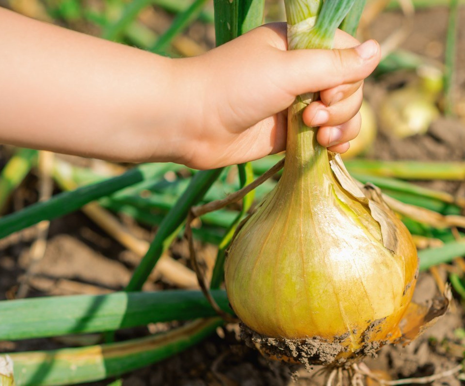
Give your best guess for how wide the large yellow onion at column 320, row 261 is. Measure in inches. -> It's about 3 inches across.
